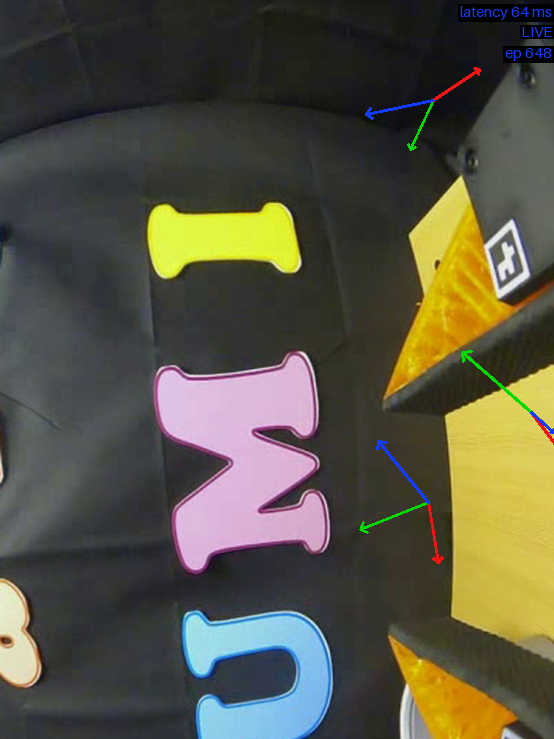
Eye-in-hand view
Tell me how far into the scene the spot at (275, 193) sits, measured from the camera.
Measured from the camera, the spot at (275, 193) is 77.3 centimetres away.
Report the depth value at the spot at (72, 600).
The scene depth at the spot at (72, 600) is 51.7 centimetres.
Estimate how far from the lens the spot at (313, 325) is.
The spot at (313, 325) has a depth from the camera of 72.8 centimetres.
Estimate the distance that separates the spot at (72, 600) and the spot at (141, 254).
A string stretched from the spot at (72, 600) to the spot at (141, 254) would measure 54.0 centimetres.
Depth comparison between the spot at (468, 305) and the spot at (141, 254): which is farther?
Of the spot at (468, 305) and the spot at (141, 254), the one farther from the camera is the spot at (141, 254).
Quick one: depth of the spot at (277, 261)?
Measured from the camera, the spot at (277, 261) is 73.1 centimetres away.
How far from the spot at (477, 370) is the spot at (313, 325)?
The distance from the spot at (313, 325) to the spot at (477, 370) is 61.8 centimetres.
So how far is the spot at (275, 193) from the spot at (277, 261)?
distance from the spot at (275, 193) to the spot at (277, 261) is roughly 14.8 centimetres
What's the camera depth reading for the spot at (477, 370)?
From the viewpoint of this photo, the spot at (477, 370) is 11.3 centimetres away.
